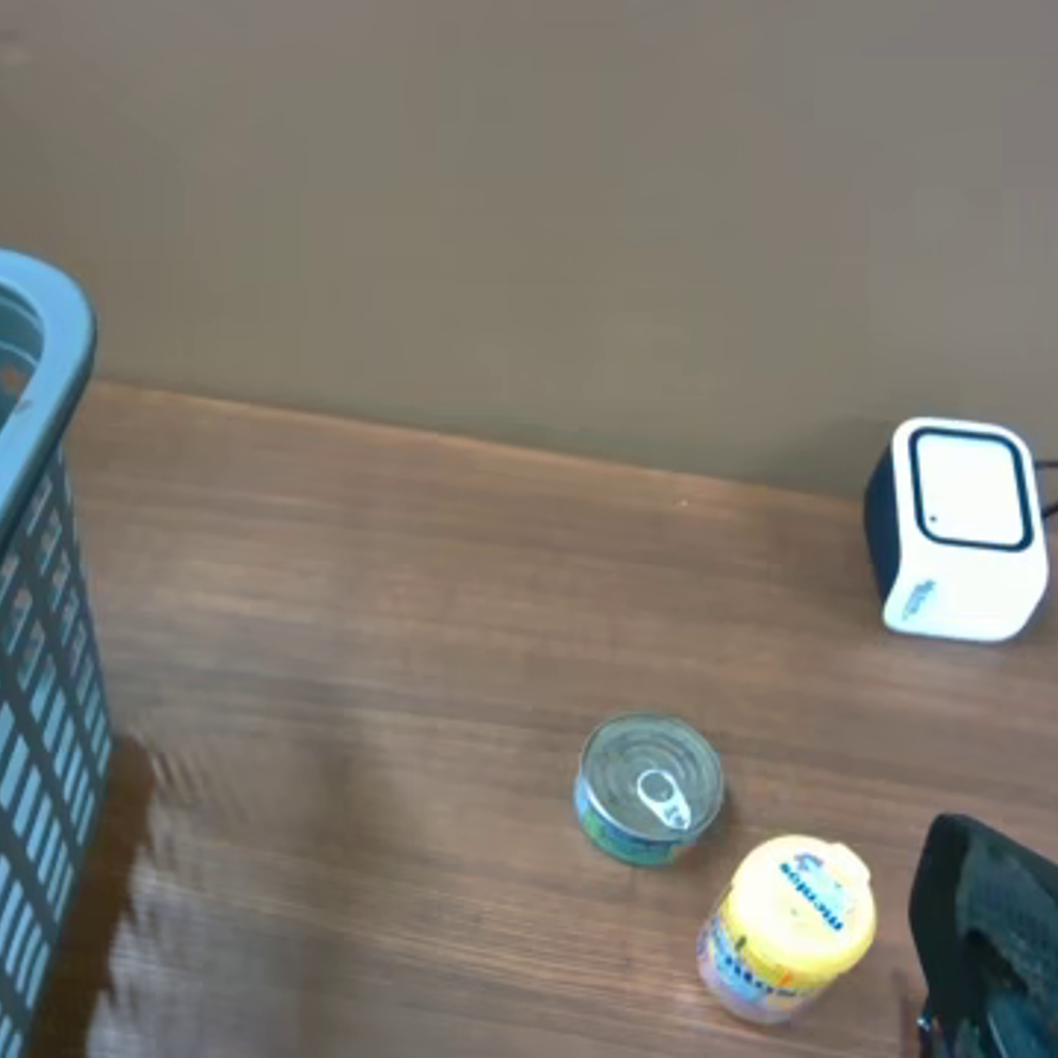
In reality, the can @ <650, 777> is 7.6 cm wide.
